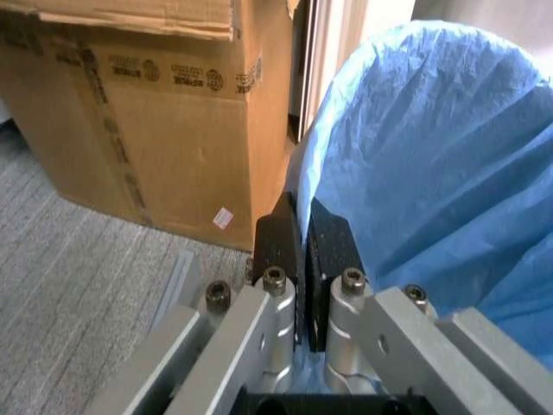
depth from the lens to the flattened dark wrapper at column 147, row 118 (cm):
No flattened dark wrapper visible
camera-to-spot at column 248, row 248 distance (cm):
61.5
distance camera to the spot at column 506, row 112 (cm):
18.3
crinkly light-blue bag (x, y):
column 432, row 164
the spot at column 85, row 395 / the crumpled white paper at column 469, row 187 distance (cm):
Not visible
